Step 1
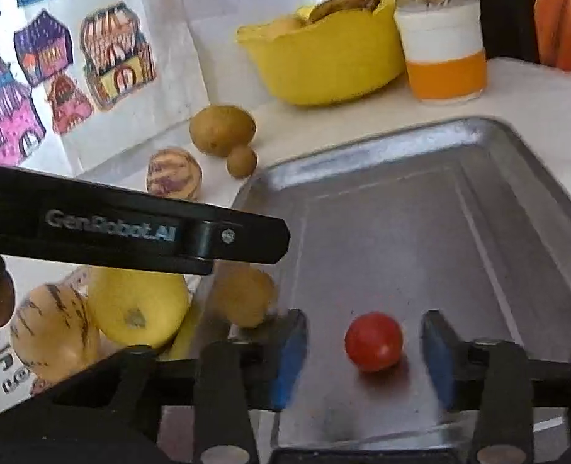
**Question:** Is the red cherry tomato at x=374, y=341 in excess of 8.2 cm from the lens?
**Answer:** yep

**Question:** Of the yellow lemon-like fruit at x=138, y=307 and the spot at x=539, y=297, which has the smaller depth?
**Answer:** the spot at x=539, y=297

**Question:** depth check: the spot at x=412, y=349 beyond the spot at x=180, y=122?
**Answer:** nope

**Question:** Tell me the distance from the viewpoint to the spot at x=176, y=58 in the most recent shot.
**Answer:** approximately 49.0 cm

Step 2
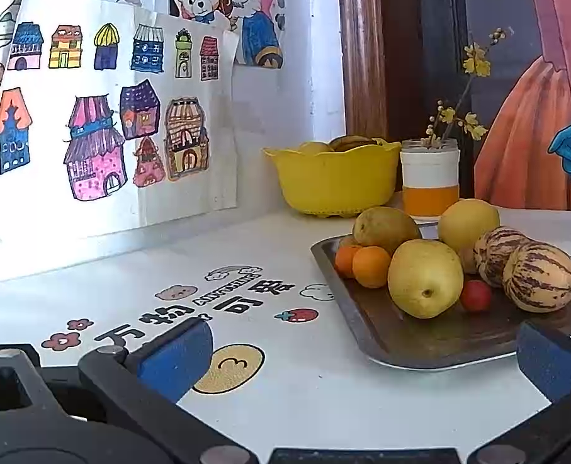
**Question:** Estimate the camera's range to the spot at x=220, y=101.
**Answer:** approximately 62.6 cm

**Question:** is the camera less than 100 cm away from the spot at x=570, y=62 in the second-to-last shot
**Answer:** yep

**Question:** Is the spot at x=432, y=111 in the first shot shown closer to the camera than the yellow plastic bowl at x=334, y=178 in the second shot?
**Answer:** yep

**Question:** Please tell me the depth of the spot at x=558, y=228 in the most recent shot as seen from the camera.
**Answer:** approximately 49.3 cm

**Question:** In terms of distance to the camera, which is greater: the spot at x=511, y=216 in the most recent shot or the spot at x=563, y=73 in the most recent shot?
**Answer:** the spot at x=563, y=73 in the most recent shot

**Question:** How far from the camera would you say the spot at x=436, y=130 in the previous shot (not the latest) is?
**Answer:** approximately 32.7 cm

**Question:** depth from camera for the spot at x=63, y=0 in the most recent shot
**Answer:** approximately 40.4 cm

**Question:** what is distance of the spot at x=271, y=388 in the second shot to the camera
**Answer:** approximately 24.1 cm

